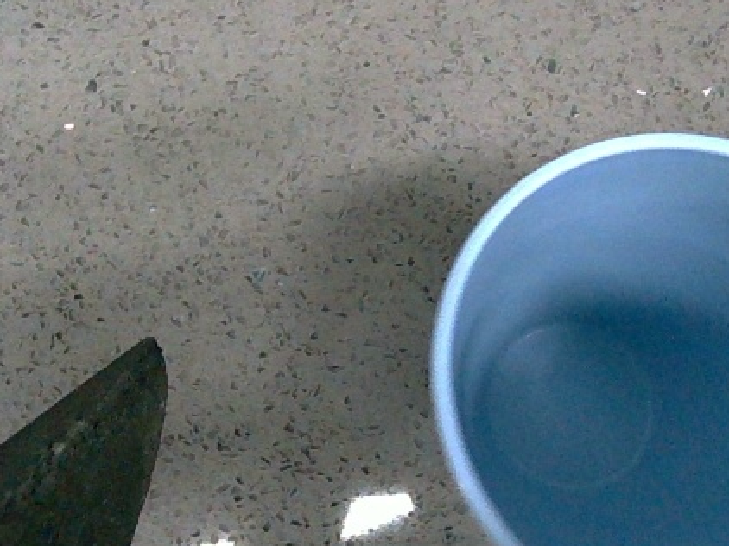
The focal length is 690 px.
Pointing the fingers straight at the blue cup at x=619, y=493 calls for a shift of 2 inches right and 3 inches down.
To be level with the blue cup at x=619, y=493, the gripper must still advance 2 inches.
